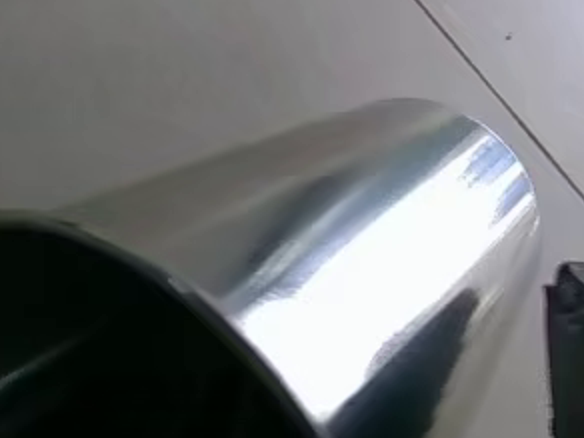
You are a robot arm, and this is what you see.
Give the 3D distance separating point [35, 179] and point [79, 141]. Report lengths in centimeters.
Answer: 1.1 centimeters.
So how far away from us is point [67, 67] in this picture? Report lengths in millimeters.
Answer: 139 millimeters.
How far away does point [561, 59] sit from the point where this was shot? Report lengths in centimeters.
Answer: 27.8 centimeters.
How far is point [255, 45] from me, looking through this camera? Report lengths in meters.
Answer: 0.174 meters.
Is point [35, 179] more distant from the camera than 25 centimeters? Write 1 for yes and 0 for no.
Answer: 0
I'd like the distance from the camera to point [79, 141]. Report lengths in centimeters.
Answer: 13.6 centimeters.
